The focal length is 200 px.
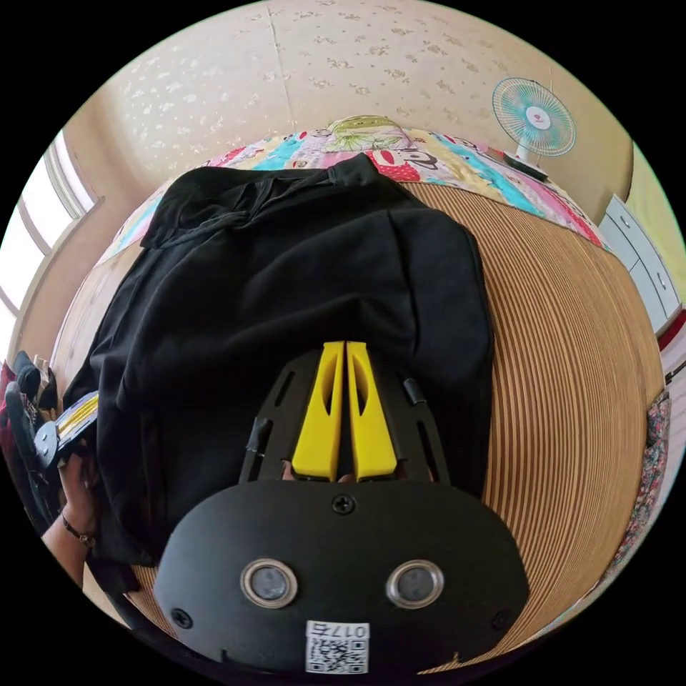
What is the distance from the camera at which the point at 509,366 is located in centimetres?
15.1

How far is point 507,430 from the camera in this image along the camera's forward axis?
0.420 feet

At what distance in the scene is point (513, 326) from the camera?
0.548 feet

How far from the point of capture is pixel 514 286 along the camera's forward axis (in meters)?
0.188

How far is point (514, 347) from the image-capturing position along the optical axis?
15.8 centimetres

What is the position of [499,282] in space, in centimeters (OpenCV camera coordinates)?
(19.8, -8.3, 19.2)

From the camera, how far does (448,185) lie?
12.29 inches

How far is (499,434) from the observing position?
12.8cm

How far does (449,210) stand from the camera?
265 mm

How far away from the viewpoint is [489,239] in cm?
22.7
